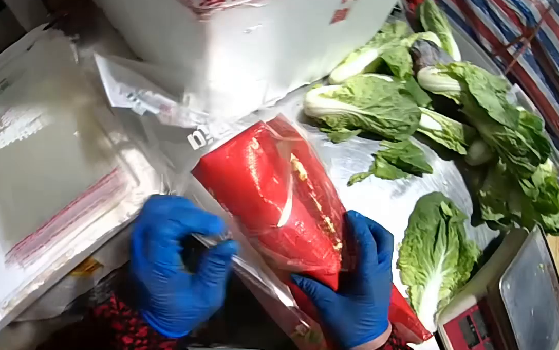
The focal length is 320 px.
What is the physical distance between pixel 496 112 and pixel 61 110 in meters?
0.89

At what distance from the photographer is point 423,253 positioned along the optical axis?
0.56 meters

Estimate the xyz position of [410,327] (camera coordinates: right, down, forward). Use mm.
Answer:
(163, 174, 324)

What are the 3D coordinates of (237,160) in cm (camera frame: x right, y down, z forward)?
(-3.8, -1.3, 28.8)

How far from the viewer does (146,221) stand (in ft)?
0.67

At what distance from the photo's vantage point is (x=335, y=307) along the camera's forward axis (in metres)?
0.29

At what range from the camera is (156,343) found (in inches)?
9.13

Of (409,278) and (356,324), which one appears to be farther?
(409,278)

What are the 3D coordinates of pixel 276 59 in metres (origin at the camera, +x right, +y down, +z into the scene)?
(-0.001, -0.180, 0.471)

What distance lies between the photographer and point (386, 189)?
59.5 cm

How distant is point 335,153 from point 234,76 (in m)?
0.26

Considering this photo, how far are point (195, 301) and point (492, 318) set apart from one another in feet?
1.85

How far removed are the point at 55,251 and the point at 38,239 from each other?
0.05 m

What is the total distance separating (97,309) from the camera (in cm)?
23.7

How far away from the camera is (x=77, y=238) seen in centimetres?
41.8

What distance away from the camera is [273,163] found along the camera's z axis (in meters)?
0.31

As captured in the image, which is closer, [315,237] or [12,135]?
[315,237]

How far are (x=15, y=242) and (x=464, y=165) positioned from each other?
96.3 centimetres

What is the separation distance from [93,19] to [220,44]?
0.58 m

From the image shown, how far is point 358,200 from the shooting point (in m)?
0.57

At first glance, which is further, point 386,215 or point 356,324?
point 386,215
